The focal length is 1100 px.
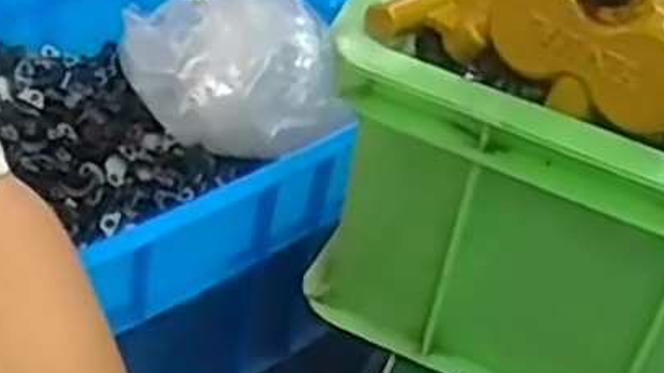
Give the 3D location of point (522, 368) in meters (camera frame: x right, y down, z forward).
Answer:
(0.062, 0.060, 0.366)

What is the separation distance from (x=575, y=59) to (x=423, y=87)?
1.64 inches

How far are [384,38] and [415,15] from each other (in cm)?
1.5

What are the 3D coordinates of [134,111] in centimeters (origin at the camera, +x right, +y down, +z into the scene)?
(-16.2, -6.1, 89.7)

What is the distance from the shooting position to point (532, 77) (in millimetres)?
314

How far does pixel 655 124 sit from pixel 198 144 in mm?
587

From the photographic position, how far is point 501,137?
0.32 m

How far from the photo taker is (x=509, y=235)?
0.33m

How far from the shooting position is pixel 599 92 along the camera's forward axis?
30.2 centimetres

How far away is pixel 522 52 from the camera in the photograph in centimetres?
31.3

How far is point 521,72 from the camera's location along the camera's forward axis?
315 millimetres

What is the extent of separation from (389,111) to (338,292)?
0.09 meters

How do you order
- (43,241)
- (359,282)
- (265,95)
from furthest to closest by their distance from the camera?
(265,95) → (359,282) → (43,241)

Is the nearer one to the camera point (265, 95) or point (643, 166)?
point (643, 166)

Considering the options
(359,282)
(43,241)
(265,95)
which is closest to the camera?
(43,241)

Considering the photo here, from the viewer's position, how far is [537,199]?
0.32m

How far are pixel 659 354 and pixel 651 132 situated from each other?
0.262 feet

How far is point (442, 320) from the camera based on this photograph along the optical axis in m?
0.36

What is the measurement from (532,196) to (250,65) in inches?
20.77

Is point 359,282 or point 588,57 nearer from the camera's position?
point 588,57

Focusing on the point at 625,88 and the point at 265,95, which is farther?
the point at 265,95

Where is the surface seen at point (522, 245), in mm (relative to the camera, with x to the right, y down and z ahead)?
(57, 18, 335)

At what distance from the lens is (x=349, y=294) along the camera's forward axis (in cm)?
38.5
